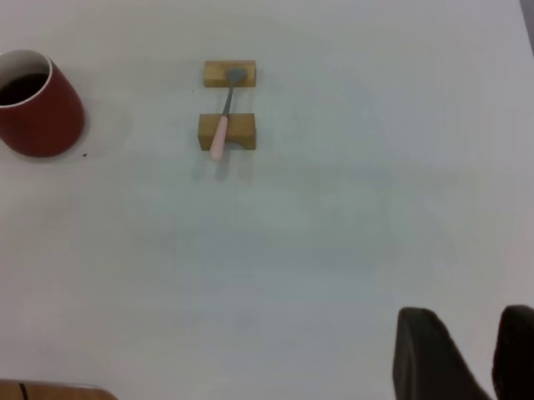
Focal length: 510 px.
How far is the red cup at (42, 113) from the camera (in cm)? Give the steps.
Real span: about 10.6 cm
Edge pixels: (42, 54), (42, 157)
Span in pixels = 157 - 54 = 103 px
Distance from the camera = focal length * real span / span in pixels = 510 * 10.6 / 103 = 52.5 cm
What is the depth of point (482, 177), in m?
0.54
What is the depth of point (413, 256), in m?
0.50
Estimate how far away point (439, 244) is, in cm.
50.7
